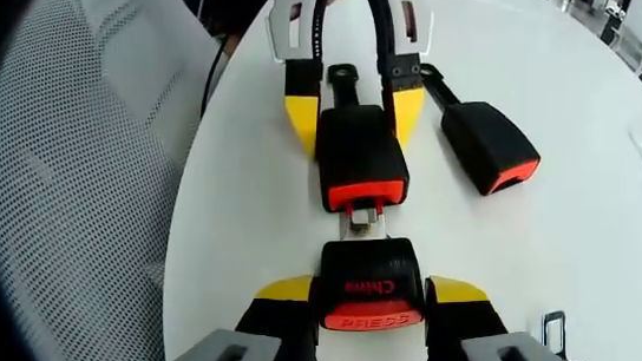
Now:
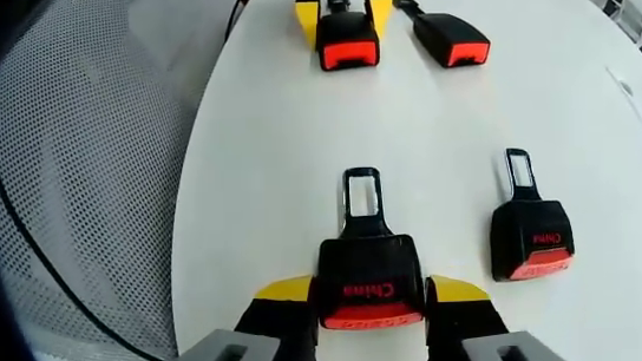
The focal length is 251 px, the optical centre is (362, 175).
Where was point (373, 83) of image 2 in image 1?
[393, 222]
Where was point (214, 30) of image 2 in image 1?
[189, 102]
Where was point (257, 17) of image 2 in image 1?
[243, 82]
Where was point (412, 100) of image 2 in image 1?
[442, 249]
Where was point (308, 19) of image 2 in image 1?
[304, 122]
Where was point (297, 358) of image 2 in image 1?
on the gripper
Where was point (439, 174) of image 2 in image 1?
hidden
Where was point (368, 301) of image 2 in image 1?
moved
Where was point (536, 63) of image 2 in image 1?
[572, 155]
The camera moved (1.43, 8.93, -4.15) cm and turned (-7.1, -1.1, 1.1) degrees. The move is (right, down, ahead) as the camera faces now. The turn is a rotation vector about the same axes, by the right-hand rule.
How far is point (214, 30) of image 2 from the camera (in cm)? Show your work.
Match in image 1: (189, 102)
Lens distortion: too large to triangulate
Estimated depth ≈ 23.7 cm
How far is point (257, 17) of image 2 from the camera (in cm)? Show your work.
Match in image 1: (243, 82)
Lens distortion: too large to triangulate
Estimated depth ≈ 26.5 cm
